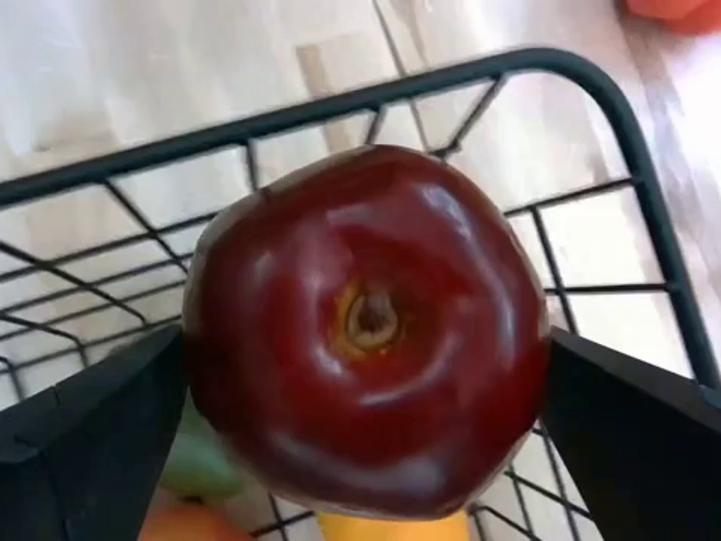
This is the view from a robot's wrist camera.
Question: At what distance from the camera does the red apple located at column 362, row 346 appear?
Answer: 83 millimeters

Question: how about the spot at column 609, row 379, is it farther than 100 millimeters from the camera
True or false?
Answer: false

Question: Which has the lower depth value, the spot at column 470, row 136 or the spot at column 499, row 295?
Answer: the spot at column 499, row 295

Question: What distance is the spot at column 664, row 430 from the camera at?
Answer: 74 millimeters

Question: how far the spot at column 609, row 379 from the red apple located at column 362, row 346
Answer: 41 millimeters

Question: What distance is the spot at column 445, row 241 from the camera at?
Answer: 82 millimeters

Question: From the camera, how far is the spot at column 194, row 386?
Answer: 91 millimeters

Question: Report the depth value at the spot at column 703, row 398.
Answer: 75 millimeters

